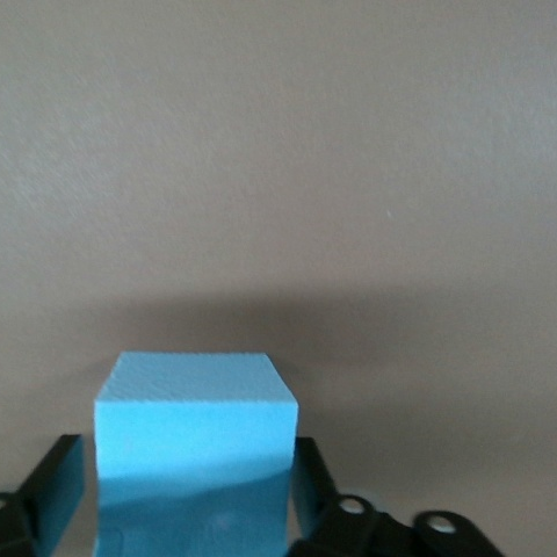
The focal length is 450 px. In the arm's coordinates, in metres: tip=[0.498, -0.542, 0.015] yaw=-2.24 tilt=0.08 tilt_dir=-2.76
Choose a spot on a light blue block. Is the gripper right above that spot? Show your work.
Light blue block: at (193, 453)
Spot straight below the gripper: (187, 453)
Gap right in the picture ≈ 0.002 m
Gap up in the picture ≈ 0.015 m
Picture right, in the arm's axes = (cos(yaw), sin(yaw)) = (cos(-2.24), sin(-2.24)) = (-0.620, -0.784)
Picture up, in the arm's axes = (-sin(yaw), cos(yaw)) = (0.784, -0.620)
Move = gap right × picture right + gap up × picture up = 0.002 × (-0.620, -0.784) + 0.015 × (0.784, -0.620) = (0.011, -0.011) m
Goal = tip + move = (0.498, -0.542) + (0.011, -0.011) = (0.509, -0.553) m
Length of the move = √(0.011² + (-0.011)²) = 0.016 m
Lined up (within 0.02 m)? 0.016 < 0.02, so yes
